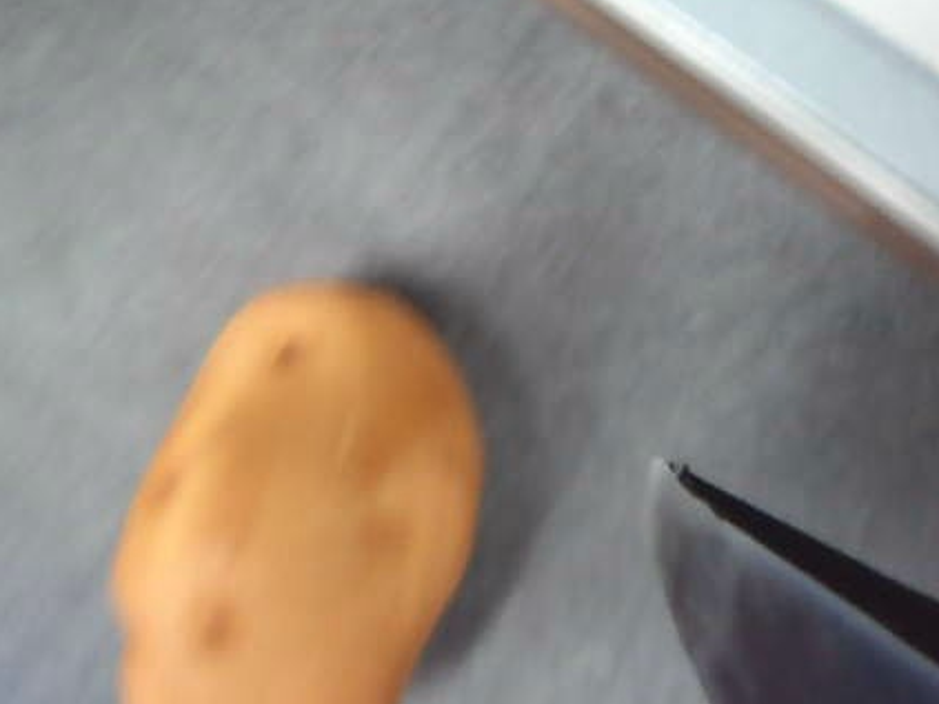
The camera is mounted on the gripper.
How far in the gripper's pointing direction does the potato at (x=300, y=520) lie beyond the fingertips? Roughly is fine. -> roughly 3 cm
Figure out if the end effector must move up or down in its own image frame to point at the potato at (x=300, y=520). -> down
